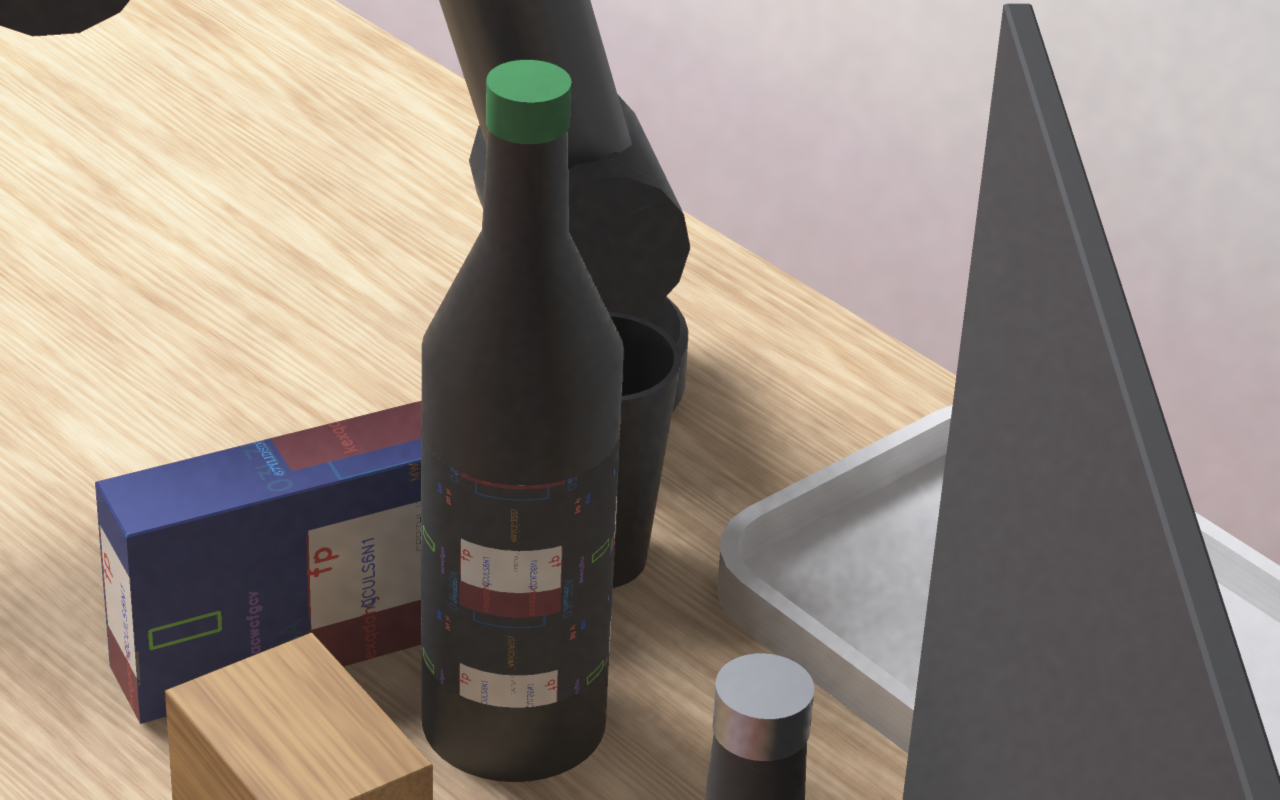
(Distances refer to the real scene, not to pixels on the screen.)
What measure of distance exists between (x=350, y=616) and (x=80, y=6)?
0.271 meters

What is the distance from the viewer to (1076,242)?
0.733 metres

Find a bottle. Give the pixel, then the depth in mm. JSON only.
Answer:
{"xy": [519, 464], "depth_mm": 1114}

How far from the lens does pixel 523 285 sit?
1089mm

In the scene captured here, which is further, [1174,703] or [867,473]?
[867,473]

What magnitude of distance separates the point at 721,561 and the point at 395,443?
0.527 feet

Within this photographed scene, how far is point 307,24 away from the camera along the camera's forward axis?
1.706m

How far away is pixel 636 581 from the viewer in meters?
1.314

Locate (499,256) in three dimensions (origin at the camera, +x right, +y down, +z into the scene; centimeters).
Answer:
(-5.1, -5.2, 108.9)

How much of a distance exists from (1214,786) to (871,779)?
2.050 ft

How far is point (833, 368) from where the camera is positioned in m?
1.452

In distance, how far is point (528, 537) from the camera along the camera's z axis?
113.5 centimetres

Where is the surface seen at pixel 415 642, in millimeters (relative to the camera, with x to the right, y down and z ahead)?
(-95, 102, 1271)

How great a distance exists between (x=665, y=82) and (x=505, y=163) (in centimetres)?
66.9

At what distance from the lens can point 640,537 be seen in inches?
51.17

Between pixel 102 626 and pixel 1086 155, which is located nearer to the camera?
pixel 102 626

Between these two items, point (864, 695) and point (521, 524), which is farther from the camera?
point (864, 695)

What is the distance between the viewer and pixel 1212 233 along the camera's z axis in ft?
4.778
